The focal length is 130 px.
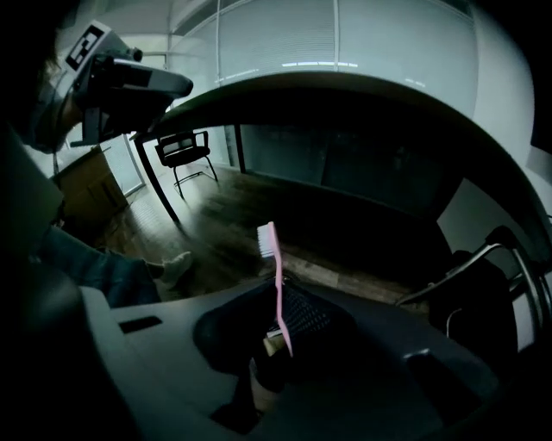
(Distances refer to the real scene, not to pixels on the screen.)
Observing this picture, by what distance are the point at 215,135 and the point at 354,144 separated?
1.67 m

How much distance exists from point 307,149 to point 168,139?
1.59 metres

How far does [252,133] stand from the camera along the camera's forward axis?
127.0cm

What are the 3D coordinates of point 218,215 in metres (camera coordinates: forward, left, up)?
(0.999, 0.478, 0.016)

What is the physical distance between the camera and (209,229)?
89.8 centimetres

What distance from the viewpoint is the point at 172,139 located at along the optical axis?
1.15m

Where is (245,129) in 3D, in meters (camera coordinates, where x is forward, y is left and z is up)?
(1.273, 0.362, 0.988)

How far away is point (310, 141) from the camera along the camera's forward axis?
1.10m

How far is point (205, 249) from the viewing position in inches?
30.62

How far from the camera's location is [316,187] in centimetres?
131.2

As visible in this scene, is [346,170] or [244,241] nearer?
[244,241]

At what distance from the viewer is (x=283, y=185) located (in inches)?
52.20

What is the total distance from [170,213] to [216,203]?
16.78 inches

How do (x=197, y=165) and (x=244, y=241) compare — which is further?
(x=197, y=165)

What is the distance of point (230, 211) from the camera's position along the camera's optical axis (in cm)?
103.6

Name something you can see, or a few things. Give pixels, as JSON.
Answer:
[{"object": "bin", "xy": [304, 312]}, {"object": "pink toothbrush", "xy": [277, 276]}]

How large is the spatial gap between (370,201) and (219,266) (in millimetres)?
1432

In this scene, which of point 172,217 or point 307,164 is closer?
point 172,217
